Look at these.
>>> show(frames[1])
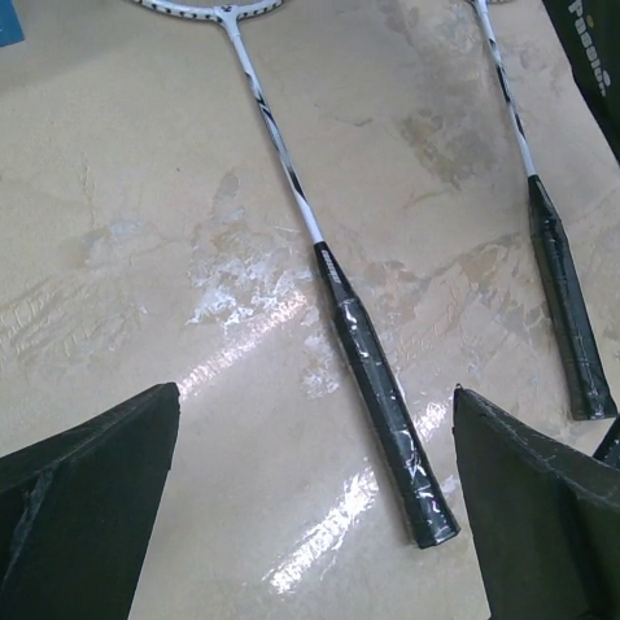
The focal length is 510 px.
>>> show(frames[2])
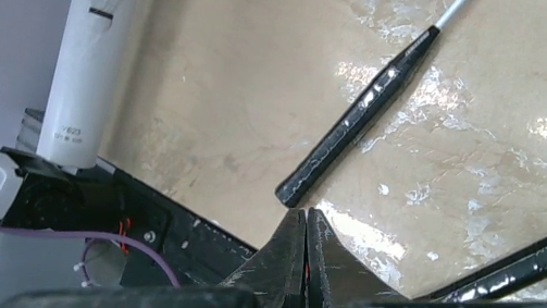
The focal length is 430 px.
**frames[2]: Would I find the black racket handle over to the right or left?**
right

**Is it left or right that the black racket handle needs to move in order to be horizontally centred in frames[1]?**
left

